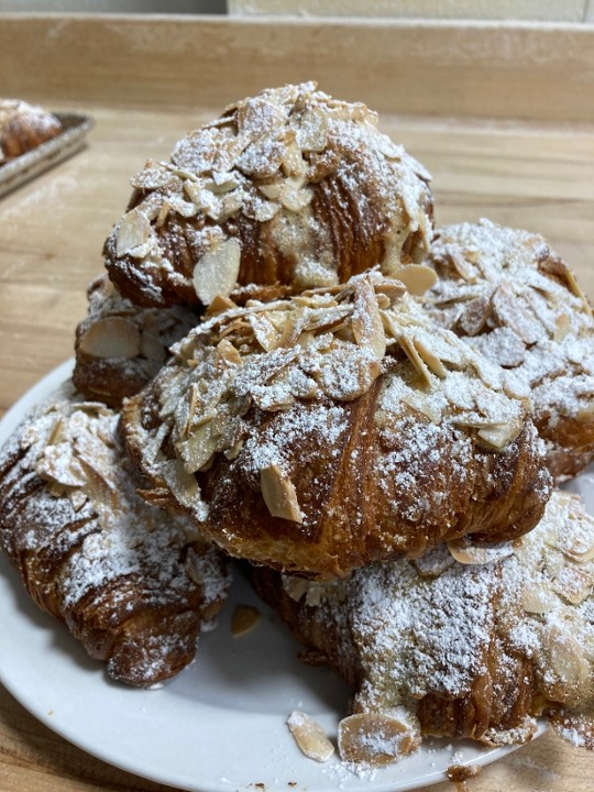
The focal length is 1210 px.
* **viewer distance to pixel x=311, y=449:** 13.1 inches
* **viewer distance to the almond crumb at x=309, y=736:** 13.7 inches
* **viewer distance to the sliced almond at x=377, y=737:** 13.4 inches
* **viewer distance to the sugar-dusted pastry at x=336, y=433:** 13.1 inches
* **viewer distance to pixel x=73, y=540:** 14.9 inches
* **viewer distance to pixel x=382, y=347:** 13.4 inches
